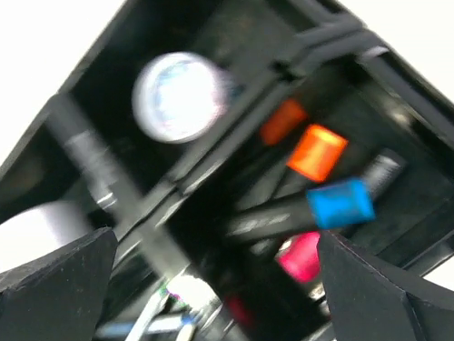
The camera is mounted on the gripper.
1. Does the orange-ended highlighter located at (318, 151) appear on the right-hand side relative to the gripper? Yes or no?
Yes
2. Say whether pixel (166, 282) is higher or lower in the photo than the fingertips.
Lower
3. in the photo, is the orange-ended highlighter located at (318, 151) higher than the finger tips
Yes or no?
Yes
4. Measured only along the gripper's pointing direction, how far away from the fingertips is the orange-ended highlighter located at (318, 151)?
Roughly 9.5 centimeters
